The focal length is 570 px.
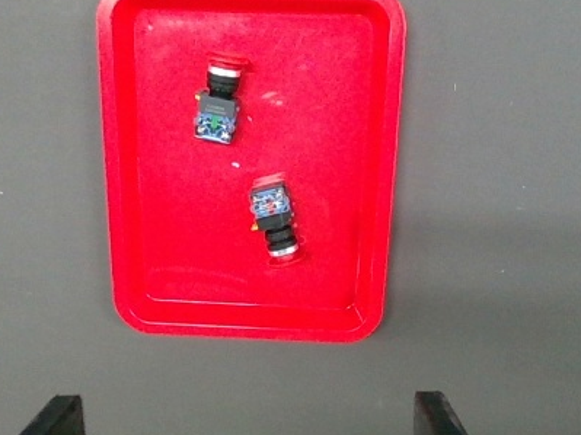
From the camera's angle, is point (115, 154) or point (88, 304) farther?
point (88, 304)

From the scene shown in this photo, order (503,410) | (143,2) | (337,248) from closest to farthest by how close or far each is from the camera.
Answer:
1. (143,2)
2. (337,248)
3. (503,410)

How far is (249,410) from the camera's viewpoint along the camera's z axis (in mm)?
614

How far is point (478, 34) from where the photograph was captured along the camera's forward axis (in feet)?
1.64

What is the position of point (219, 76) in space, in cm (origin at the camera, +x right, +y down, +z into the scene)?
(-6.2, -12.3, 49.0)

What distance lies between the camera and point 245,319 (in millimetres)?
567

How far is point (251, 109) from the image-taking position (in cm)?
52.5

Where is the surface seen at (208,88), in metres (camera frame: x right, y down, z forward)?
(-0.075, -0.119, 0.517)

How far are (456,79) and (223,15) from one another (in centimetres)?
21.8

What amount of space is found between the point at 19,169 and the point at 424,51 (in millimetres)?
402

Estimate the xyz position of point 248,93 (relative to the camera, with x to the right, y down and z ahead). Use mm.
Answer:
(-39, -114, 521)

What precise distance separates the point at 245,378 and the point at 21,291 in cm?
25.3

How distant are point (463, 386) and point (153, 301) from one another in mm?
337

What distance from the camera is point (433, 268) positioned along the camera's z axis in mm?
562

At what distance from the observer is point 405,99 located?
0.52 metres

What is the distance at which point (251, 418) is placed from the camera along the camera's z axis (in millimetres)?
617

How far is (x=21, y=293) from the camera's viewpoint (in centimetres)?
58.7

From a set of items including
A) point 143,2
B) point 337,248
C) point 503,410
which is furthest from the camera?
point 503,410

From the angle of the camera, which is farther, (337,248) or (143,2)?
(337,248)

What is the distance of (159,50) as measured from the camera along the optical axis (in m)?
0.51

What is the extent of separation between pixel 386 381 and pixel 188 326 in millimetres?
217

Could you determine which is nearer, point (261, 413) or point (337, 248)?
point (337, 248)

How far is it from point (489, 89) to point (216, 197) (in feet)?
0.90
